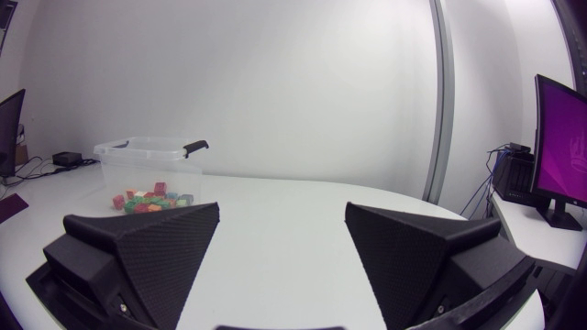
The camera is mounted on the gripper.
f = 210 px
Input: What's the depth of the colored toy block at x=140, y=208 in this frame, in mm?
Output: 397 mm.
